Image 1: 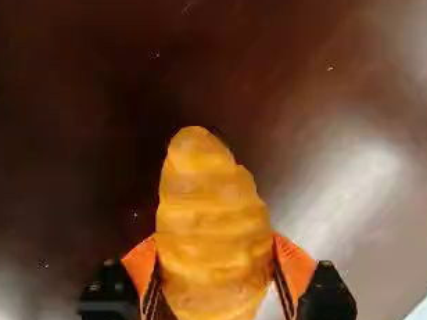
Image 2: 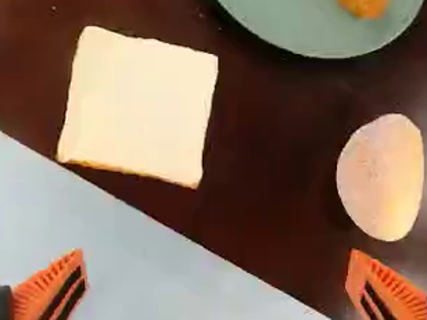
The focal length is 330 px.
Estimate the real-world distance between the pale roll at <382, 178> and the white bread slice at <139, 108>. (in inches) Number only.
7.8
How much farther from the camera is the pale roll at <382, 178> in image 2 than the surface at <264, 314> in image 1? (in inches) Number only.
1.5
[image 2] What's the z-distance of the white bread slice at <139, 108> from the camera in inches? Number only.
10.5
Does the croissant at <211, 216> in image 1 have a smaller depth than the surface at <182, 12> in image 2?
Yes
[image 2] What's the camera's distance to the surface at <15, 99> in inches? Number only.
10.5
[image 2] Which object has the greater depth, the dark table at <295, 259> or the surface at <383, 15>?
surface at <383, 15>
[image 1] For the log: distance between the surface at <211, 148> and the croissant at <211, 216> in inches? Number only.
1.3
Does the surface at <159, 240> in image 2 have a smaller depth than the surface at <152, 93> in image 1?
No
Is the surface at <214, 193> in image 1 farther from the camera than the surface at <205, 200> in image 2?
No
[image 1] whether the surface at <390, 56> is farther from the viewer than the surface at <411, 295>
No
